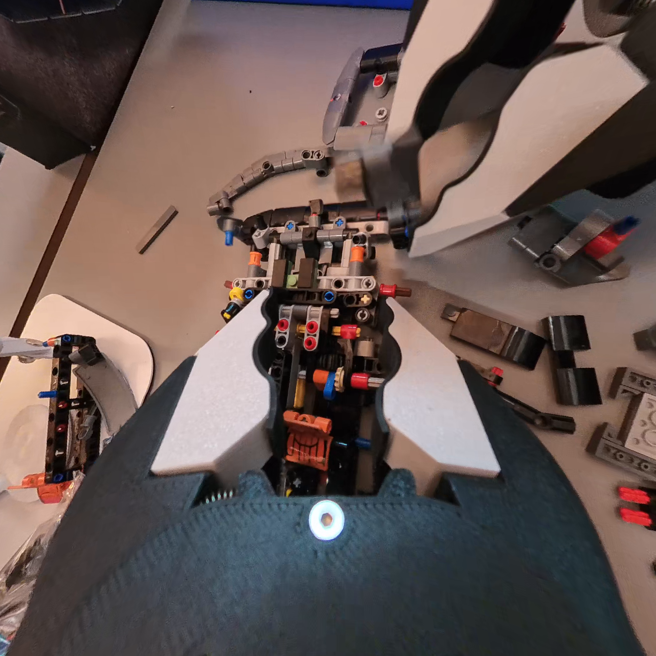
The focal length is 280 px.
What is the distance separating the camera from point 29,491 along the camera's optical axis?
22.2 centimetres

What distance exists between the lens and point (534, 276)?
0.141 m

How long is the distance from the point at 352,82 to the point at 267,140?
71 mm

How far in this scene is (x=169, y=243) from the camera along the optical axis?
227 mm

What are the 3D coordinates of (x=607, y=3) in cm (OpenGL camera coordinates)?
(6.4, 7.4, -6.3)

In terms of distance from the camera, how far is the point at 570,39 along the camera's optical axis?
0.513 ft

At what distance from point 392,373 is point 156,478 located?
0.066 meters

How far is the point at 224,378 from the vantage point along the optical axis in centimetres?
8.4

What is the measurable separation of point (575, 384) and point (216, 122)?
0.989 ft

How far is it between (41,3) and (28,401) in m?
0.322

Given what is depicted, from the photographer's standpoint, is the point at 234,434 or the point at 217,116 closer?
the point at 234,434

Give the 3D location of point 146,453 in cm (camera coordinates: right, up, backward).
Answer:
(-4.1, -2.9, -6.4)

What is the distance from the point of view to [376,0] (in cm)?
19.1

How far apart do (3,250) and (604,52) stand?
1.580 ft

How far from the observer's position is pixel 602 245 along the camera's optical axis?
11.6 cm

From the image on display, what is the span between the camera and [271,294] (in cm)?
12.6

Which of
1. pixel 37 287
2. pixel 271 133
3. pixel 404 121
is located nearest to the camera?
pixel 404 121

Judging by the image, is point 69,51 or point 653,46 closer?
point 653,46

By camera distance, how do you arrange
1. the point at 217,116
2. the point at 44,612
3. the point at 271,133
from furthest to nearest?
the point at 217,116
the point at 271,133
the point at 44,612

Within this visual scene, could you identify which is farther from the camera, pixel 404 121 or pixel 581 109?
pixel 404 121

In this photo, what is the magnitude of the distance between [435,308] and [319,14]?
0.247 meters

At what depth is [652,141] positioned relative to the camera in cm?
6.3

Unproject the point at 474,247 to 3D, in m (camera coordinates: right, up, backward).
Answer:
(0.080, 0.044, -0.153)
